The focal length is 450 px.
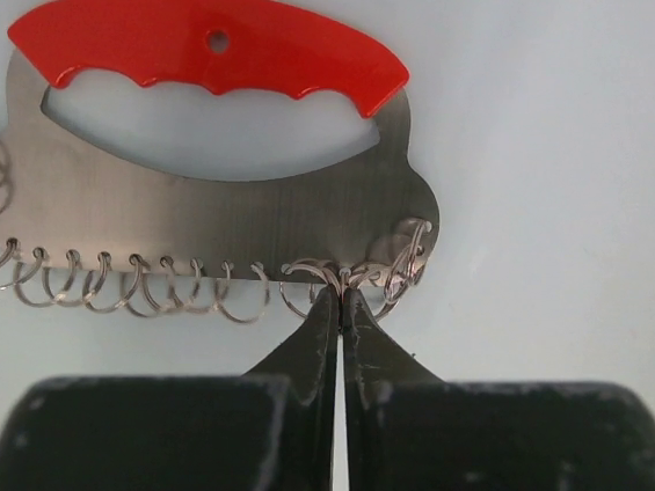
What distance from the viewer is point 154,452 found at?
0.106 feet

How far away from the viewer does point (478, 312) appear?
17.2 cm

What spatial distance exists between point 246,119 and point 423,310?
9.4 centimetres

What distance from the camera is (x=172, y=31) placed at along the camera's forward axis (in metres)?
0.132

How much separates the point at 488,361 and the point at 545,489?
0.527 ft

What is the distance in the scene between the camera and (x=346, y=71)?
0.138m

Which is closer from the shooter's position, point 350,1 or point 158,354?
point 350,1

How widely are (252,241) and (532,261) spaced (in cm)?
10.4

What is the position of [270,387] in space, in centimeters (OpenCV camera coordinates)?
(-0.5, 1.1, 3.6)

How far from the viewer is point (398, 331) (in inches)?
6.80

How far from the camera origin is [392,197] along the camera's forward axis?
152 millimetres

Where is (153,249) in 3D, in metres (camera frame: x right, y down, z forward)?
(-0.057, 0.001, 0.152)

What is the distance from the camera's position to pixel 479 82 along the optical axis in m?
0.147

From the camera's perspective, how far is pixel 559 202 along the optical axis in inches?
6.32

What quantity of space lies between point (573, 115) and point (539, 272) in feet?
0.190

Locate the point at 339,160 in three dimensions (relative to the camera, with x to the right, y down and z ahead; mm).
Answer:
(4, -29, 153)

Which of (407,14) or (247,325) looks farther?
(247,325)

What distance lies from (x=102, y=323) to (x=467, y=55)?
6.15 inches

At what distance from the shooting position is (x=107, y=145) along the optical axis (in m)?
0.148

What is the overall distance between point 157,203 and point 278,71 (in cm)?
5.7
